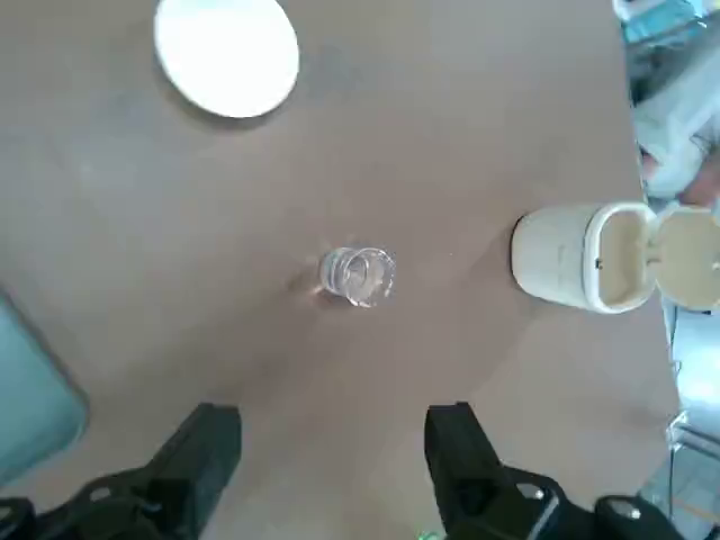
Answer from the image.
depth reading for the measuring cup at <357, 276> = 0.50 metres
depth order the surface at <23, 339> vs the surface at <611, 269> - farther = The surface at <611, 269>
more distant of the surface at <675, 196> / the surface at <438, 327> = The surface at <675, 196>
the surface at <379, 477> distance from the surface at <675, 196> = 1.12 metres
distance from camera to the surface at <128, 276> = 0.40 metres
true distance the measuring cup at <357, 276> to the surface at <611, 269> = 0.33 metres
